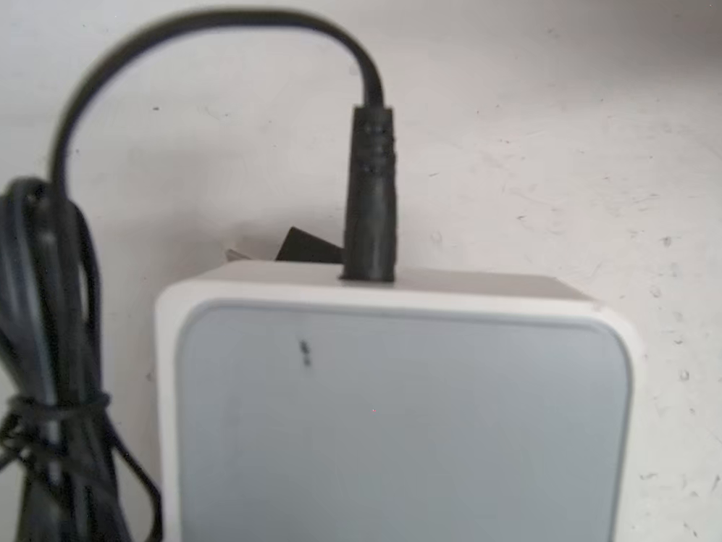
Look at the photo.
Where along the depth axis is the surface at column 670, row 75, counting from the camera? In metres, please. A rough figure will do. about 0.21 metres
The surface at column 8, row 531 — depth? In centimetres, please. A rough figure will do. about 13 centimetres
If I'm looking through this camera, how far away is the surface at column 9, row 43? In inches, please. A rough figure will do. about 7 inches
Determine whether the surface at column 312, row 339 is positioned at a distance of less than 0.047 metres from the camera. no
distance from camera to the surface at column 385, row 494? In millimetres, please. about 67 millimetres
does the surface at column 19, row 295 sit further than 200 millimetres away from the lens no
